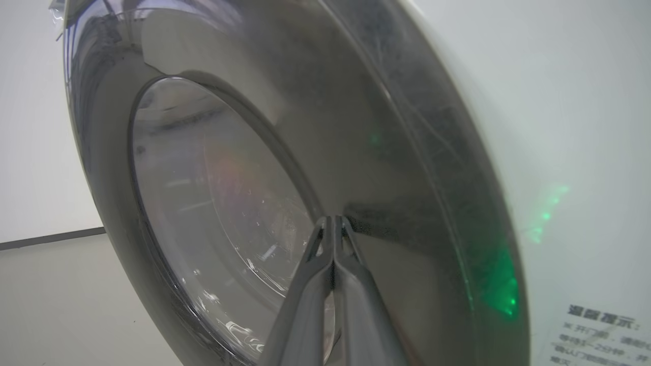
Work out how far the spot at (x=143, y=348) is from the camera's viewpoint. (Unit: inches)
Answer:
26.3
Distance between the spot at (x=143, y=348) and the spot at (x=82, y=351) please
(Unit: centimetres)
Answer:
18.4
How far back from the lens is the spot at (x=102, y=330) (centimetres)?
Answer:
72.8
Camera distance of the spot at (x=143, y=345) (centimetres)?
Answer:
68.1
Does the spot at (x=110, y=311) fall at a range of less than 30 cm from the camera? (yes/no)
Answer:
No
